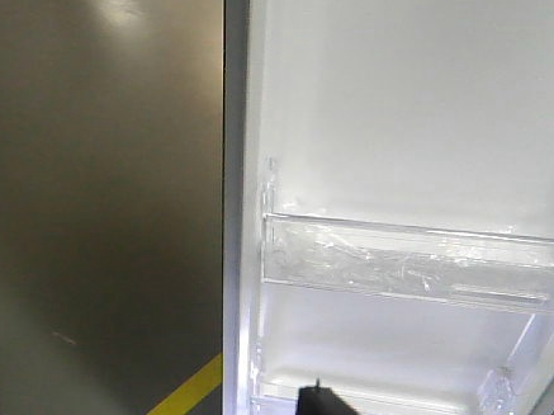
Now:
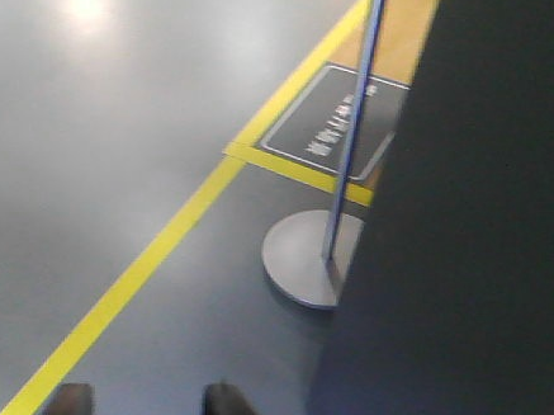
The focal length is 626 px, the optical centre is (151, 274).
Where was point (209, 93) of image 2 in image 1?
hidden
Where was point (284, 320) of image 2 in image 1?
hidden
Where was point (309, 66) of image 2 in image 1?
hidden
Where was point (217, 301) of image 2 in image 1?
hidden
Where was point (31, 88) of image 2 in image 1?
[189, 137]
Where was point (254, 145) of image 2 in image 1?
hidden
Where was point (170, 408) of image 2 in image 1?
out of view
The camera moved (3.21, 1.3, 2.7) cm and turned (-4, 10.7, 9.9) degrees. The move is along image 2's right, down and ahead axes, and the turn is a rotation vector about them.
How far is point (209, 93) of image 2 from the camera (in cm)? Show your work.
Match in image 1: hidden, so can't triangulate
Depth by eye ≈ 181.2 cm
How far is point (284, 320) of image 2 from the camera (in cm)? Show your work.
Match in image 1: hidden, so can't triangulate
Depth by eye ≈ 129.4 cm
